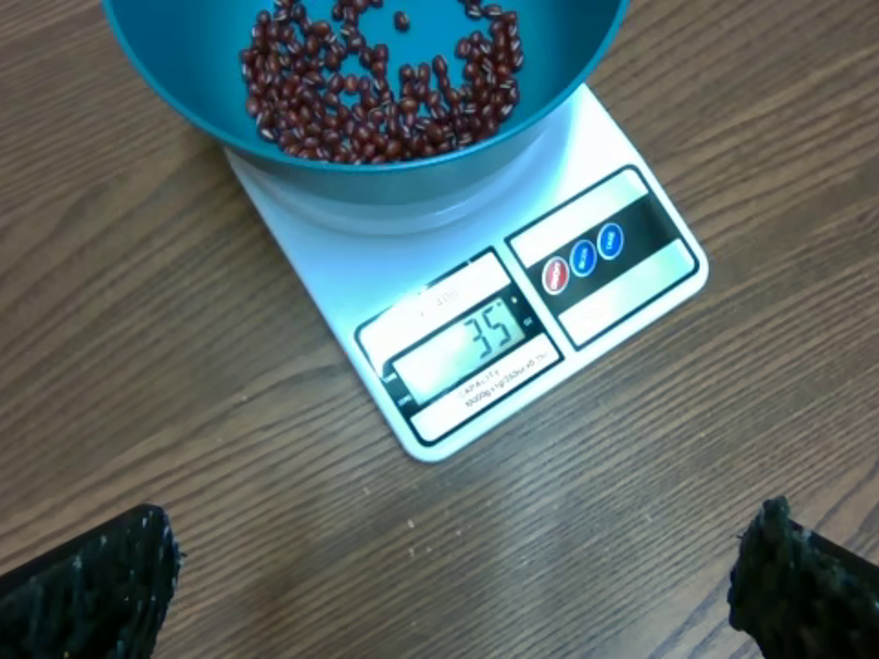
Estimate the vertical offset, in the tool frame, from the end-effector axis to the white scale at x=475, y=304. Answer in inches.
down 1.0 inches
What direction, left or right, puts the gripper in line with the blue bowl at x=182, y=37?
left
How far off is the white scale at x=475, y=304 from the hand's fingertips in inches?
6.1 inches
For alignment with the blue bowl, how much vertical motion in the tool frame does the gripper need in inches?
up 2.9 inches
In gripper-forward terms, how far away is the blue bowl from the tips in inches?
6.3 inches
